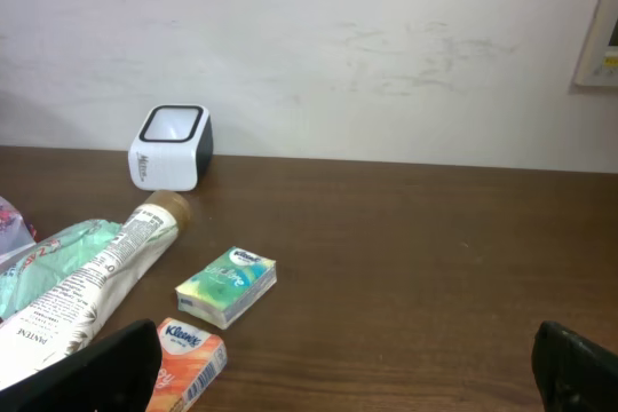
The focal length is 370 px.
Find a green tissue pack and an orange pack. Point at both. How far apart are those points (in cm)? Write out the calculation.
Green tissue pack: pixel (216, 295), depth ≈ 30.4 cm
Orange pack: pixel (193, 349), depth ≈ 26.3 cm
Difference in the image plane ≈ 2.8 cm
Depth difference = 30.4 - 26.3 = 4.1 cm
Straight-line distance = √(difference in the image plane² + depth difference²) = √(2.8² + 4.1²) = 5.0 cm
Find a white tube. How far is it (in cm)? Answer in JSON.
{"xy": [54, 326], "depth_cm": 26.5}
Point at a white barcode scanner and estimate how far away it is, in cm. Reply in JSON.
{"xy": [171, 150], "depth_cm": 48.8}
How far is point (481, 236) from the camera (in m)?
0.445
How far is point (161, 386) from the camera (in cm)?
23.8
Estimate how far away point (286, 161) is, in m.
0.620
